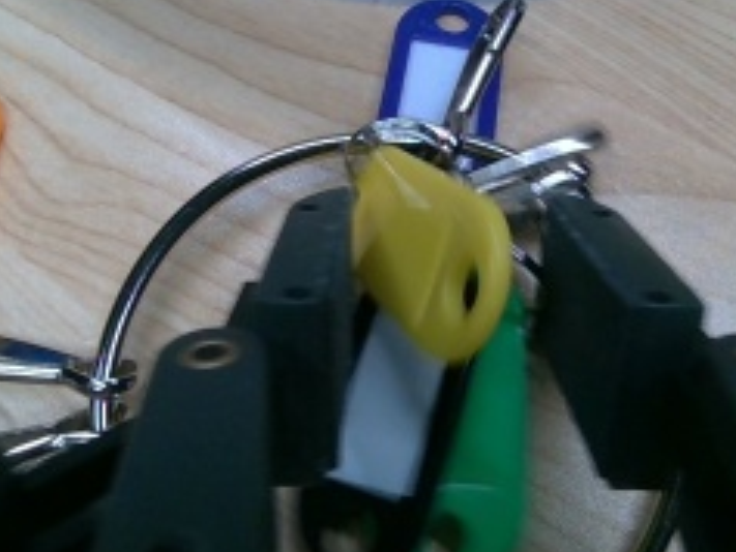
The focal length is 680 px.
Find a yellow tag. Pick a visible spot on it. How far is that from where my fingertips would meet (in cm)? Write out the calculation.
Where the fingertips would meet: at (446, 265), depth ≈ 11.2 cm
Yellow tag: at (433, 262), depth ≈ 8.3 cm
Ahead = object depth - fingertip depth = 8.3 - 11.2 = -2.9 cm
Right of the fingertips ≈ -0.4 cm
Down from the fingertips ≈ -0.2 cm
Distance = sqrt(ahead^2 + right^2 + down^2) = sqrt((-2.9)^2 + (-0.4)^2 + (-0.2)^2) = 2.9 cm
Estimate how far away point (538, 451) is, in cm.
10.2
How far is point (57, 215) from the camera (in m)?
0.12
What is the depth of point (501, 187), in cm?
10.4
